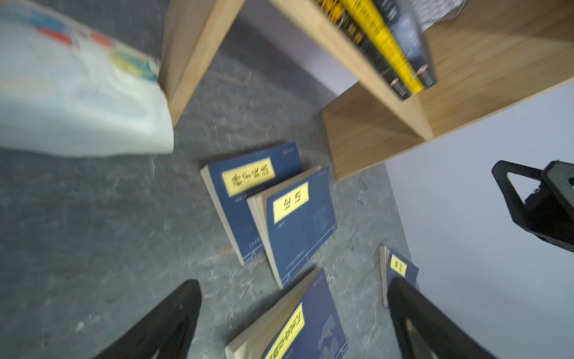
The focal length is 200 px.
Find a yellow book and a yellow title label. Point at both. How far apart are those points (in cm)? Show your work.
Yellow book: pixel (377, 34), depth ≈ 16.5 cm
Yellow title label: pixel (244, 177), depth ≈ 29.3 cm
Difference across the image ≈ 17.7 cm
Depth difference = 29.3 − 16.5 = 12.8 cm
Total distance = √(difference across the image² + depth difference²) = √(17.7² + 12.8²) = 21.8 cm
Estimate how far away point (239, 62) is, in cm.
39.6
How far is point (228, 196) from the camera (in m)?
0.27
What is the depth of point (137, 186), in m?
0.22
